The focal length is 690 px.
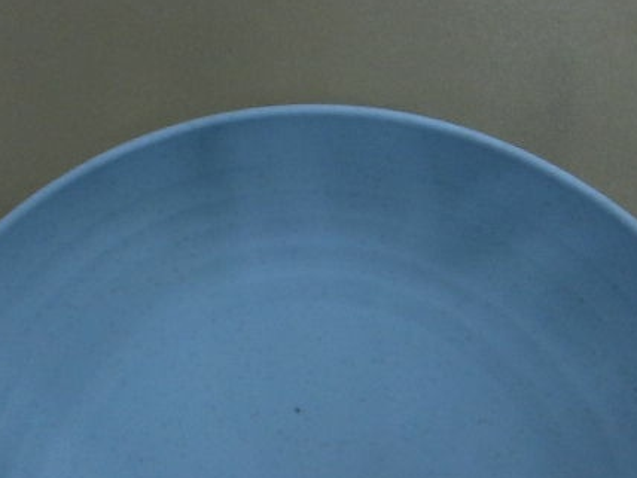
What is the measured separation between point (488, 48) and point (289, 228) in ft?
0.26

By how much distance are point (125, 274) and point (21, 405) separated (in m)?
0.04

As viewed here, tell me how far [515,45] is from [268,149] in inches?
3.25

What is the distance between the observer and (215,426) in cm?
18.0

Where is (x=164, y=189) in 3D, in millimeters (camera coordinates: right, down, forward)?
(-39, -13, 174)

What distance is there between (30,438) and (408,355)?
10.0cm

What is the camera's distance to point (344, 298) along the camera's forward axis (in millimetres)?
184

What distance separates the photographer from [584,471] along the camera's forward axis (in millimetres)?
174

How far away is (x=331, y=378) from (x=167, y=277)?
51mm

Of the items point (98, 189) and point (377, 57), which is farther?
point (377, 57)

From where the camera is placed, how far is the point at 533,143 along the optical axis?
196 mm

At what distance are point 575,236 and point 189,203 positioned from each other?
3.75 inches

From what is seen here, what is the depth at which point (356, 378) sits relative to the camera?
182 millimetres

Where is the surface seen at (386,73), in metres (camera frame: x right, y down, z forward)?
(0.020, -0.048, 0.200)

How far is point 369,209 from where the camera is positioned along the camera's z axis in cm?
17.9

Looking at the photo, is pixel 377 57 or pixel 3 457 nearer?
pixel 3 457

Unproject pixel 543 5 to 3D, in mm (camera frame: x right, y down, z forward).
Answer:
(65, -68, 203)

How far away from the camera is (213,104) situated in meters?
0.20

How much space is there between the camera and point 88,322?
0.18 meters

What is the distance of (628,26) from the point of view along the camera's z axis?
0.661 ft
